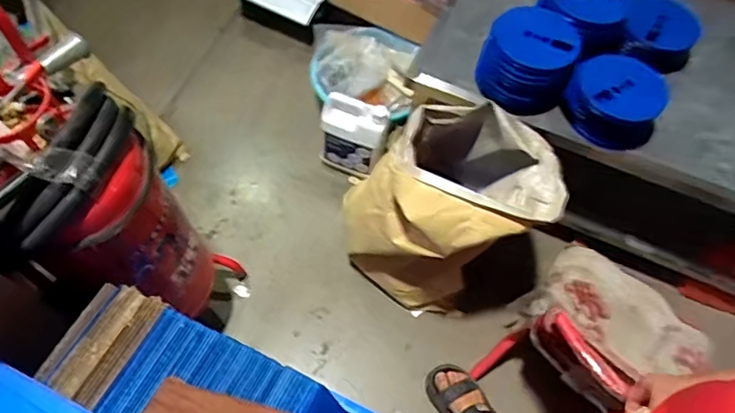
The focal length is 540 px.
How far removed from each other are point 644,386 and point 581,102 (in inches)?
24.27

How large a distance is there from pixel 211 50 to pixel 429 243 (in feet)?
3.846

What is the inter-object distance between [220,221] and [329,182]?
36.1 centimetres

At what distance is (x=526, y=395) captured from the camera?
1341mm

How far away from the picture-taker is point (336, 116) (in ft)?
4.603

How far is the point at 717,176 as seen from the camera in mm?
1136

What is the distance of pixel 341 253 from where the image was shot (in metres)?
1.408

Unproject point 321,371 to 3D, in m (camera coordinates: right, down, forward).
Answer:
(-0.113, 0.403, 1.323)

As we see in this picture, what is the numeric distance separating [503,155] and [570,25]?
29.3 cm

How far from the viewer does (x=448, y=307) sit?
1.373 metres

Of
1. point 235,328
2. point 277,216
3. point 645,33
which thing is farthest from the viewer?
point 277,216

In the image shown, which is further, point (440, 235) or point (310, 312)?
point (310, 312)

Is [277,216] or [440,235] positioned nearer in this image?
[440,235]

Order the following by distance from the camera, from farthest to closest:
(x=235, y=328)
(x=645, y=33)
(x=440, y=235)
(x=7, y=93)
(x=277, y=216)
1. (x=277, y=216)
2. (x=235, y=328)
3. (x=645, y=33)
4. (x=440, y=235)
5. (x=7, y=93)

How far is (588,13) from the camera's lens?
1.122 m

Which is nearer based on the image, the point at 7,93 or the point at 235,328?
the point at 7,93

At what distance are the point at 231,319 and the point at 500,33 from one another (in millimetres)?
920

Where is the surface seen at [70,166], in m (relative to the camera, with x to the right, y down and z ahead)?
(-0.403, -0.054, 0.710)

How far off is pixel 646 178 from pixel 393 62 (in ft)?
2.595

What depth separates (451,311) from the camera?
1.381 m

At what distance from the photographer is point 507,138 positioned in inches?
44.11

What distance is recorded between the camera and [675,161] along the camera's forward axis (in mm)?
1136

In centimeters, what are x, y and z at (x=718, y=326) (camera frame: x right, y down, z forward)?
(90.7, 31.1, 145.3)
